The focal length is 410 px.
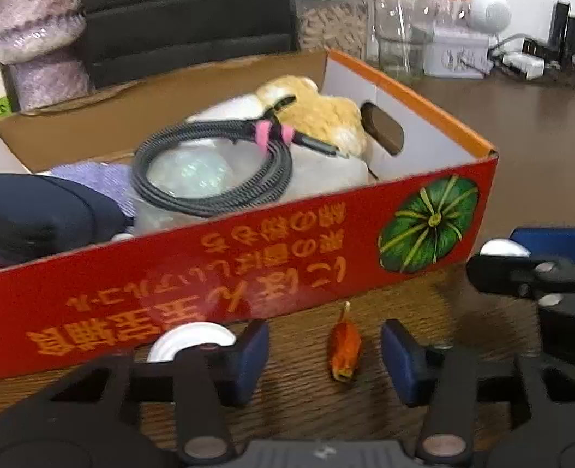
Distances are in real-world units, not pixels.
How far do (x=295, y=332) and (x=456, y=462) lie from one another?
142mm

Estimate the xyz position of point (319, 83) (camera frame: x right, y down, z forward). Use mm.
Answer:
(29, -141, 364)

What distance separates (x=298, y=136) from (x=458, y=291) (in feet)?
0.404

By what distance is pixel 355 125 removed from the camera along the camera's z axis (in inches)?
10.90

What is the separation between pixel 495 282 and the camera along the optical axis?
159mm

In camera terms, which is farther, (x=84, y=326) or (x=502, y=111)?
(x=502, y=111)

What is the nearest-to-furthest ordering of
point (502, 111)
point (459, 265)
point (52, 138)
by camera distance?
point (459, 265)
point (52, 138)
point (502, 111)

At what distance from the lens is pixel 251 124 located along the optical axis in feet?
0.770

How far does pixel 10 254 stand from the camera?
13.2 cm

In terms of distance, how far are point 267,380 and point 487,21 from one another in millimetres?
637

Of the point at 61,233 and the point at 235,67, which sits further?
the point at 235,67

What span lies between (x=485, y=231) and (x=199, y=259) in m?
0.185

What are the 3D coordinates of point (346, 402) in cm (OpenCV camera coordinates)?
(2.4, 7.1, 16.2)

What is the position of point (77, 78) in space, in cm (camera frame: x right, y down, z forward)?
(-28.9, -20.5, 47.1)

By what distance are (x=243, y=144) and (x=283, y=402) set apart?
0.149m

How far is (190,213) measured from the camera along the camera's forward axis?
7.37 inches

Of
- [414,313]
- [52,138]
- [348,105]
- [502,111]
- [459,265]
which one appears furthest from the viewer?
[502,111]

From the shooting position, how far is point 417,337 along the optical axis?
18.5 centimetres

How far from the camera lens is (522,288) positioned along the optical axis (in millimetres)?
143

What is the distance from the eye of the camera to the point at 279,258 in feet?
0.560

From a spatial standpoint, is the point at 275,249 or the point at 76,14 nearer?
the point at 275,249

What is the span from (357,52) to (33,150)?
1.359 ft

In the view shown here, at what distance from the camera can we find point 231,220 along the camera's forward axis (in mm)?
150
